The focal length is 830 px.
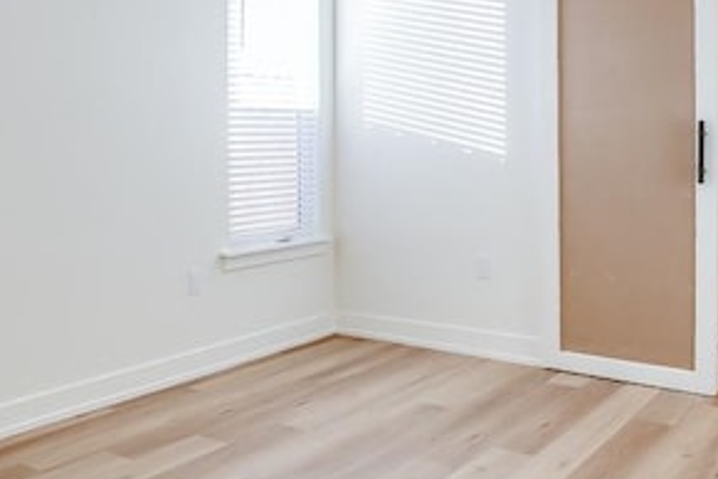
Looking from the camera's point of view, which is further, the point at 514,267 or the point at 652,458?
the point at 514,267

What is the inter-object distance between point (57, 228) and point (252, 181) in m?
1.18

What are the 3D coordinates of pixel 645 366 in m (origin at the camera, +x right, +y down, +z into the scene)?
(1.39, 0.61, 3.99)

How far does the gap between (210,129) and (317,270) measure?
116 cm

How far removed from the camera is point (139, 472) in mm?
3095

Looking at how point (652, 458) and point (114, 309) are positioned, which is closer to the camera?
point (652, 458)

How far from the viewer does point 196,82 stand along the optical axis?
13.6 ft

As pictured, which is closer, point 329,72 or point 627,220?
point 627,220

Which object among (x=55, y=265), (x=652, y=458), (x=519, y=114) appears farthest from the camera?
(x=519, y=114)

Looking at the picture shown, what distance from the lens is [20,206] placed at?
3.48 meters

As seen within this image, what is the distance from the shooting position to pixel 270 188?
4639 millimetres

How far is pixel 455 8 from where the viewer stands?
445cm

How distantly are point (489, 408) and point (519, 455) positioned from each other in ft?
1.80

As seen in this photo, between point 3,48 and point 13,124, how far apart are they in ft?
1.00

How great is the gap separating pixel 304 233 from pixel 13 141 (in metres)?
1.88

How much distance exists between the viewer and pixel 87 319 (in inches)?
148

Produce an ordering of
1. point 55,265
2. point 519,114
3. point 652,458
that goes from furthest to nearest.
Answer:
point 519,114
point 55,265
point 652,458

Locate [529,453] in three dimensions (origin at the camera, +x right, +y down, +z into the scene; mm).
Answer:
(646, 795, 3163)

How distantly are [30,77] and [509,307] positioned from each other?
2.59 m

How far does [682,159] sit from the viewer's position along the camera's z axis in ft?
12.5

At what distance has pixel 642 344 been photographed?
400cm

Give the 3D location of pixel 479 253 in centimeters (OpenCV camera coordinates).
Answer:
(67, 7, 453)

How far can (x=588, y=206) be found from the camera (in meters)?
4.13
